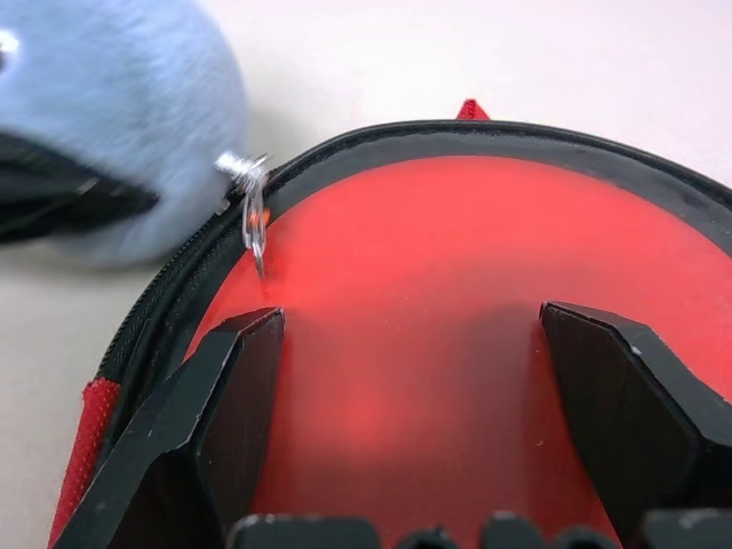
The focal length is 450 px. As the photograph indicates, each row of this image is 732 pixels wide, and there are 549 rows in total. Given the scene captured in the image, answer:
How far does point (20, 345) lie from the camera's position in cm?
11.3

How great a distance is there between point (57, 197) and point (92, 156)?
12 millimetres

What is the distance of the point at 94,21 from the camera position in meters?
0.093

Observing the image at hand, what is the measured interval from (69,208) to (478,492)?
10.1cm

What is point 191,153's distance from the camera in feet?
0.328

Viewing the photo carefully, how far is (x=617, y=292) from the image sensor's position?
0.372 feet

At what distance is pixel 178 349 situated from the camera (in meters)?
0.100

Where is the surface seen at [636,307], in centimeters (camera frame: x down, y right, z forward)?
(0.8, 6.8, 11.1)

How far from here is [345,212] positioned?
118mm

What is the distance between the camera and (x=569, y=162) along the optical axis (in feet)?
0.457

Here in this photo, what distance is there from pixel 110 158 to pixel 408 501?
94 mm

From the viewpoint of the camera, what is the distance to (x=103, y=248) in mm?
107

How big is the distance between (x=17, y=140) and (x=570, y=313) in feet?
0.380

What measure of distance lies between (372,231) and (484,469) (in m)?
0.064

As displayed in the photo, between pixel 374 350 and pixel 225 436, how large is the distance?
0.046 m

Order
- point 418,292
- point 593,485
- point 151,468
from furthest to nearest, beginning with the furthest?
point 418,292, point 593,485, point 151,468

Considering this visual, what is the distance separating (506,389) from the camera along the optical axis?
100 mm

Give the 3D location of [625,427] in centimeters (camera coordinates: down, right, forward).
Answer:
(2.5, 4.2, 7.2)

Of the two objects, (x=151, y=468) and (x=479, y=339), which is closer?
(x=151, y=468)

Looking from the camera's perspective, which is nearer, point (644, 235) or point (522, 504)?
point (522, 504)

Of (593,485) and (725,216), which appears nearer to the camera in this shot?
(593,485)

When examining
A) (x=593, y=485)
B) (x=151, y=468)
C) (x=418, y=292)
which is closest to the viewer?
(x=151, y=468)

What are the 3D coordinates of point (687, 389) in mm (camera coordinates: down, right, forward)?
(17, 47, 64)
